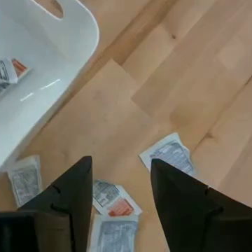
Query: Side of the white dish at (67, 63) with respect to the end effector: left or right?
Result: left
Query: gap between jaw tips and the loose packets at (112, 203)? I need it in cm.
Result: 11.8
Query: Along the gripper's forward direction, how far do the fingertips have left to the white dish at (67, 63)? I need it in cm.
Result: 13.1
